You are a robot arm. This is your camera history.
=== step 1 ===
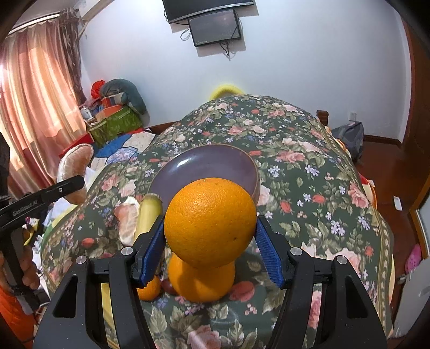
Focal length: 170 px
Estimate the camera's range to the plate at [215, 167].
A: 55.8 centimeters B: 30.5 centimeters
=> B
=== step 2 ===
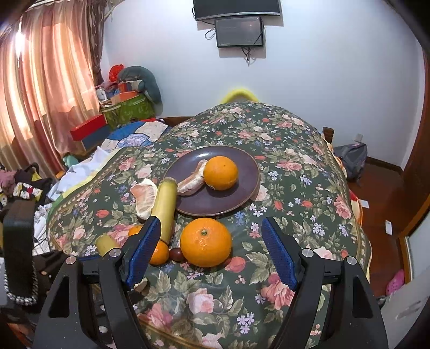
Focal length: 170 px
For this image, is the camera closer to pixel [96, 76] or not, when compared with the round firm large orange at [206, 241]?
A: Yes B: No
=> B
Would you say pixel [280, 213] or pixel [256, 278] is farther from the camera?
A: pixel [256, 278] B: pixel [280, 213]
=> B
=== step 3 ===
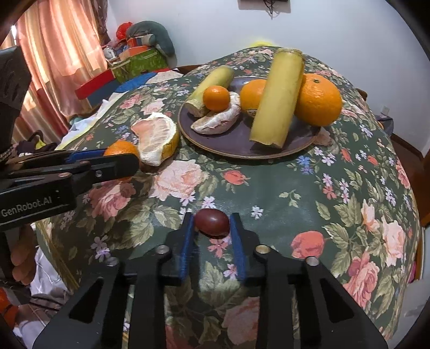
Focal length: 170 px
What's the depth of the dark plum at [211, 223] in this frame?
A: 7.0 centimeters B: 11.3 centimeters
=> B
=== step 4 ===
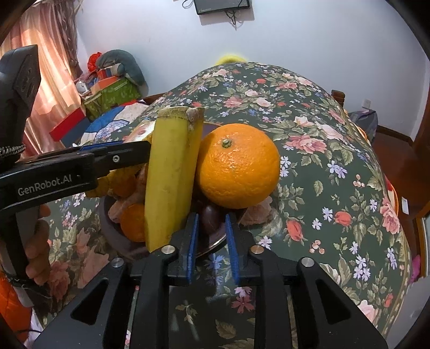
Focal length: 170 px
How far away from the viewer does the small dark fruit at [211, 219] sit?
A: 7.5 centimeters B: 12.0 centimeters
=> B
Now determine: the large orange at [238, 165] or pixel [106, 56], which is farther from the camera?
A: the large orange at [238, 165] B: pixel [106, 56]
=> B
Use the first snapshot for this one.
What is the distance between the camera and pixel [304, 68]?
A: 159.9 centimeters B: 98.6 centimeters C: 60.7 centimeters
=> B
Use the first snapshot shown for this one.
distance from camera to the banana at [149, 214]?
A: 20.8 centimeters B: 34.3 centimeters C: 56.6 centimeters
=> A
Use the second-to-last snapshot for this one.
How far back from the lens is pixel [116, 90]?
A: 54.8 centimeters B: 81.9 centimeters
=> B
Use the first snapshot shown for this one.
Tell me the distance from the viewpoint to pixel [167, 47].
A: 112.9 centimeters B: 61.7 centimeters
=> A
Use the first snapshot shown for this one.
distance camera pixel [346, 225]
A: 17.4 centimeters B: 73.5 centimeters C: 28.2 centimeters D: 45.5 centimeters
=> A
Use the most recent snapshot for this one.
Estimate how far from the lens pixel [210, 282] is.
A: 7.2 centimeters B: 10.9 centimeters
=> B
